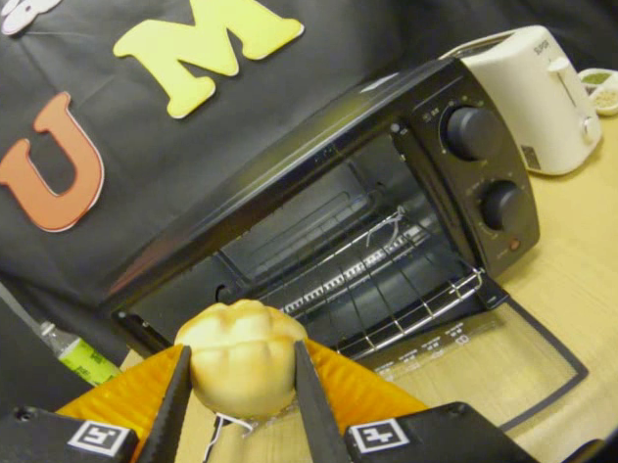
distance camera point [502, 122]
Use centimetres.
The camera is 17.4 centimeters from point [502, 122].
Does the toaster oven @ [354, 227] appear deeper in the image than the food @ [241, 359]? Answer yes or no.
Yes
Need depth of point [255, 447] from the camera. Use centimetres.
I'd estimate 22.2 centimeters.
